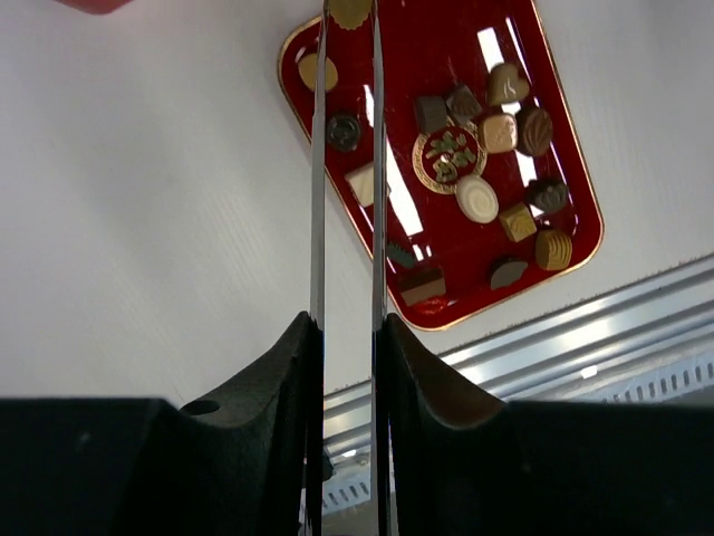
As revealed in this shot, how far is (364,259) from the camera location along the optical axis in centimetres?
34.7

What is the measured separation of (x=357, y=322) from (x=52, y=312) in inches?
9.77

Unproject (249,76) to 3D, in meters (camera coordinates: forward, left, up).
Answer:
(0.297, 0.074, 0.132)

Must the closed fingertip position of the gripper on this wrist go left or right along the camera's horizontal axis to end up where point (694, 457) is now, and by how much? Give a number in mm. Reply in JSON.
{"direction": "right", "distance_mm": 28}

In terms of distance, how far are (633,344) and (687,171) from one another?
0.151 m

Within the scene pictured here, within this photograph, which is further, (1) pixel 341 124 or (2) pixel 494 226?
(2) pixel 494 226

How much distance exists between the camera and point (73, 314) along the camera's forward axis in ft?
1.161

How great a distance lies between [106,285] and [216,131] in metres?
0.154

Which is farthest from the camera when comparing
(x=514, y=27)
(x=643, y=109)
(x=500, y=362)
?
(x=500, y=362)

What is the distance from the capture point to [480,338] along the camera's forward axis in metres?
0.377

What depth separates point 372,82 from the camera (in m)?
0.298

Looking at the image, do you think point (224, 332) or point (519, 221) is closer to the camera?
point (519, 221)

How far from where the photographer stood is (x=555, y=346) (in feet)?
1.252

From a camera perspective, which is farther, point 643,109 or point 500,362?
point 500,362

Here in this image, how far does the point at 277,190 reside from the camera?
0.325 meters

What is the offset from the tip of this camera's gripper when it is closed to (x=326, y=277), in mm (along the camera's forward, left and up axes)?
(201, 22, 13)

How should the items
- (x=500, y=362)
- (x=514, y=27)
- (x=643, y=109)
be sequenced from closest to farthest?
(x=514, y=27)
(x=643, y=109)
(x=500, y=362)

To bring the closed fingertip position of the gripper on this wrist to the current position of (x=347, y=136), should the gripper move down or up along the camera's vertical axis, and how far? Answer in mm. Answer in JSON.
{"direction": "up", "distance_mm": 109}

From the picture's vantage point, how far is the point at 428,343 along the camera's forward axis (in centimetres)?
37.6

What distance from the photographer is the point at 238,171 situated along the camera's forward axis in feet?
1.046

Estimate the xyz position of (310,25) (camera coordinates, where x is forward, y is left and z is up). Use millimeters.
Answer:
(271, 30, 153)

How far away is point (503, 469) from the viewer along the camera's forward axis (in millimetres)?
32

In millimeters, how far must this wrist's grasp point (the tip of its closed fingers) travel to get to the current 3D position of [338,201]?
194

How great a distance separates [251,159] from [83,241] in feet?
0.482

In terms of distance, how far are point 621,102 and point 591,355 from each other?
0.692 ft

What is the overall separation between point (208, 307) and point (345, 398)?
14.3 centimetres

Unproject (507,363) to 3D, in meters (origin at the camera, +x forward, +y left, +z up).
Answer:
(0.386, -0.132, -0.082)
